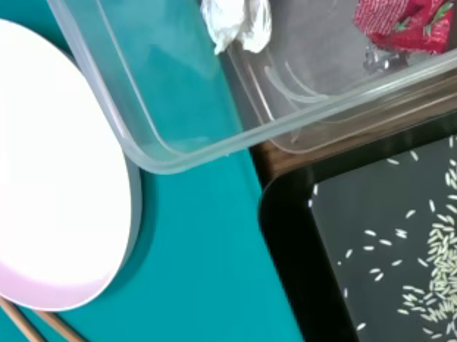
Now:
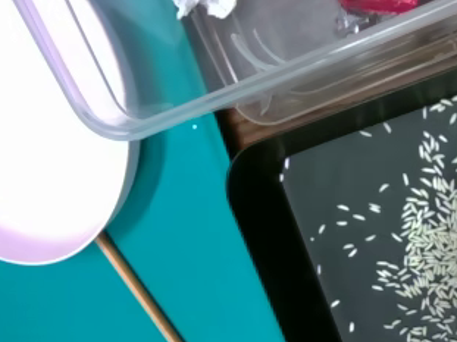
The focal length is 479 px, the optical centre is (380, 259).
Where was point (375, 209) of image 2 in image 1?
[401, 234]
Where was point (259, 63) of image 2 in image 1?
[291, 95]
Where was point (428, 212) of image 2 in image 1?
[454, 237]
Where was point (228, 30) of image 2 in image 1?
[261, 63]
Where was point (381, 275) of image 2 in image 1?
[407, 299]
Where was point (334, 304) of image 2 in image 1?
[360, 327]
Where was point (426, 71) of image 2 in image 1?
[453, 101]
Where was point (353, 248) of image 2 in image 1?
[379, 273]
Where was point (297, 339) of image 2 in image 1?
out of view
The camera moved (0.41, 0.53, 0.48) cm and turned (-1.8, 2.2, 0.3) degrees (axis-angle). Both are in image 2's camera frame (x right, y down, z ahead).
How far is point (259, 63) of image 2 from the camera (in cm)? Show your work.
Same point in image 1: (291, 95)
Lens distortion: small
With the camera's turn undone = (291, 95) rotated by (1.8, -2.2, -0.3) degrees = (270, 77)
Disparity in y = 77 - 63 = 14 px
Pixels from centre = 77 - 259 = -182 px
Depth = (focal length × move down - pixels from centre × move ahead) / disparity = (479 × 0.53 - (-182) × 0.48) / 14 = (253.87 - (-87.36)) / 14 = 341.23 / 14 = 24.4 cm
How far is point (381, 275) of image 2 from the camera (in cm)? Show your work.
Same point in image 1: (407, 299)
Lens distortion: small
With the camera's turn undone = (407, 299) rotated by (1.8, -2.2, -0.3) degrees = (389, 284)
Disparity in y = 284 - 275 = 9 px, too small to triangulate
Estimated depth ≈ 27.0 cm
